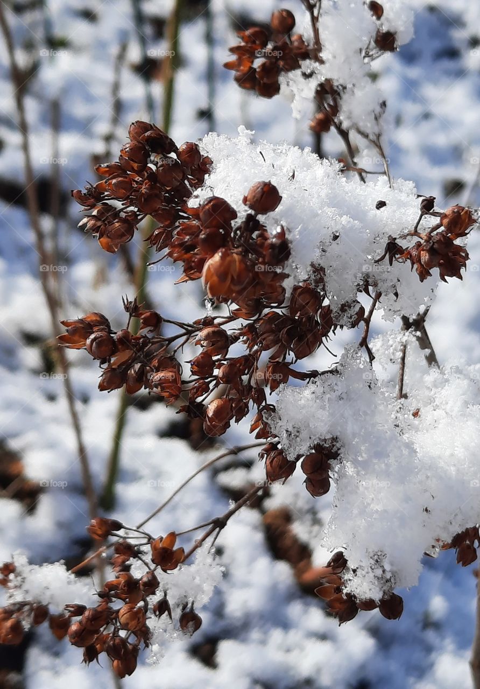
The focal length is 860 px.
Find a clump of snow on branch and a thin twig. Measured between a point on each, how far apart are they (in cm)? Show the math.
Clump of snow on branch: pixel (324, 218), depth ≈ 14.0 cm
Thin twig: pixel (196, 472), depth ≈ 18.8 cm
Offset in the image plane ≈ 5.4 cm
Depth offset = 18.8 - 14.0 = 4.8 cm
Total distance = √(offset in the image plane² + depth offset²) = √(5.4² + 4.8²) = 7.2 cm
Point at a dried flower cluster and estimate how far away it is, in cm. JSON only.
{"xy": [141, 185], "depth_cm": 14.9}
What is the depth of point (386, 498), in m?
0.154
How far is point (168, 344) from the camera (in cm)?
15.4
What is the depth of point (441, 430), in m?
0.169
